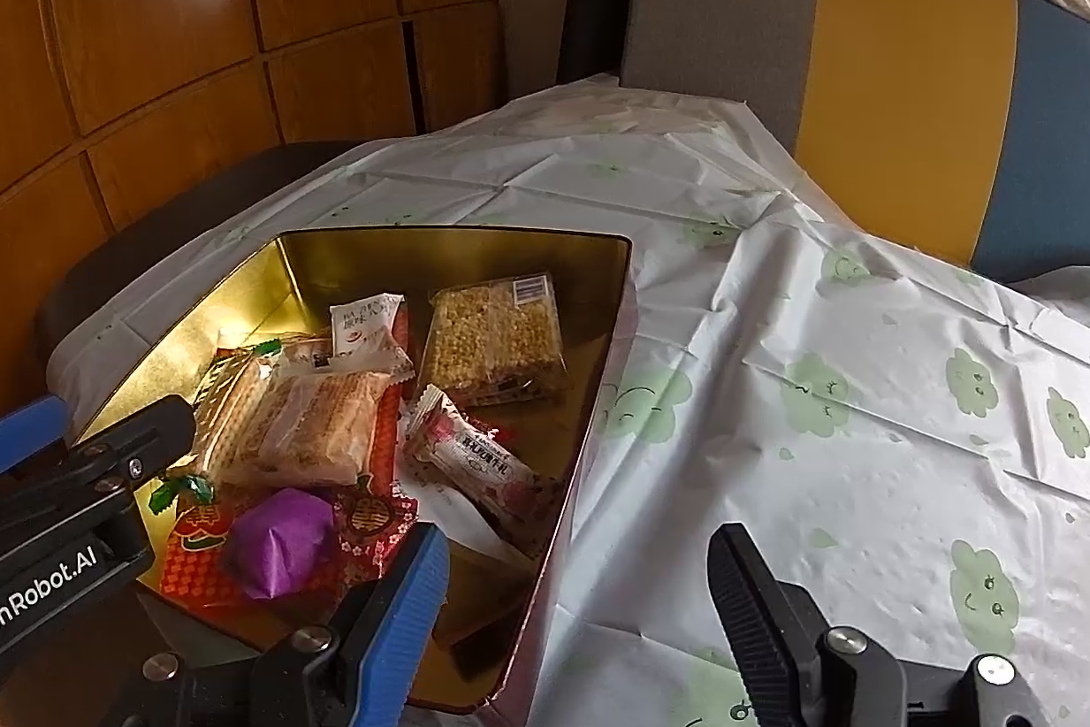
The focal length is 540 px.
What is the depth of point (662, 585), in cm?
21.1
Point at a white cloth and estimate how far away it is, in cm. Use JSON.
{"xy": [910, 430], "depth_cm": 26.8}
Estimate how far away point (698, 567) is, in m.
0.214
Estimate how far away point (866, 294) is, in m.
0.359
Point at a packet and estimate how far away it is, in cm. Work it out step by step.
Position in the image: (492, 341)
Edges: (425, 351), (559, 333)
Size in pixels = √((559 - 425)² + (351 - 333)²) = 135 px
Real size ≈ 7.5 cm
Distance from the camera = focal length × real size / size in pixels = 540 × 7.5 / 135 = 30.0 cm
